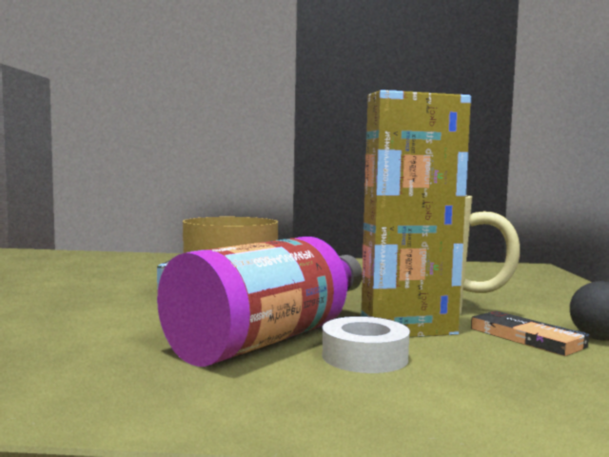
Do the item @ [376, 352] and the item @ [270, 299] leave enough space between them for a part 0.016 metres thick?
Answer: no
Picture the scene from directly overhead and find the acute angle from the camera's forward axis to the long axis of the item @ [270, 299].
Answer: 39 deg
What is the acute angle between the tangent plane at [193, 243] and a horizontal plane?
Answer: 90 deg
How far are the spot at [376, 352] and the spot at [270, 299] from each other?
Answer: 0.071 metres
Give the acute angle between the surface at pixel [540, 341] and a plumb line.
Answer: 1 deg
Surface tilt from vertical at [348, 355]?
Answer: 0 deg
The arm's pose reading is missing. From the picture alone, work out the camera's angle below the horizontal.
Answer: 6 deg
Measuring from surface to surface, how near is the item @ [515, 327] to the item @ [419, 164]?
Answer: 0.017 metres
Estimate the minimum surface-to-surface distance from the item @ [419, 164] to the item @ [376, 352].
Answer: 0.009 metres
